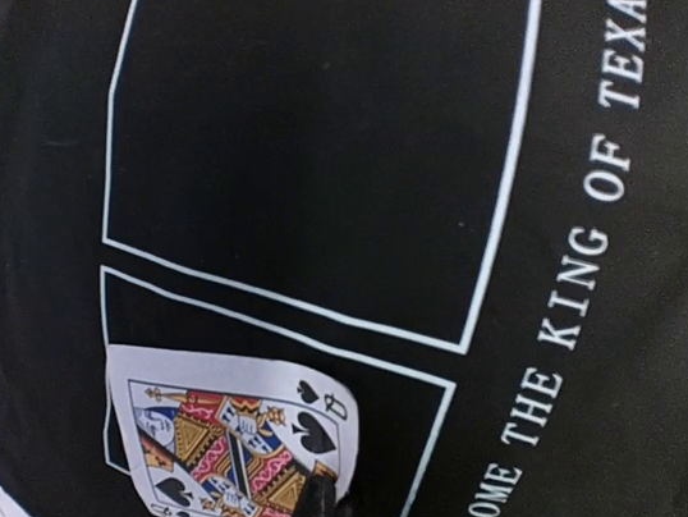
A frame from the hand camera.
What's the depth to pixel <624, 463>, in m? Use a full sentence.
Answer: The range from the camera to pixel <624, 463> is 0.068 m.
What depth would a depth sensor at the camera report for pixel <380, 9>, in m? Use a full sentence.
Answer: Measured from the camera, pixel <380, 9> is 0.073 m away.
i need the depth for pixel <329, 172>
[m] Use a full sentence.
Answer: The camera is separated from pixel <329, 172> by 0.081 m.
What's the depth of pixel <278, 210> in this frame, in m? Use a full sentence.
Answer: From where the picture was taken, pixel <278, 210> is about 0.086 m away.
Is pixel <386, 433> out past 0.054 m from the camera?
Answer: Yep.
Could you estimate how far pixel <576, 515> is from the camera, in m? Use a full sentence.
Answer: Relative to the camera, pixel <576, 515> sits at a depth of 0.072 m.
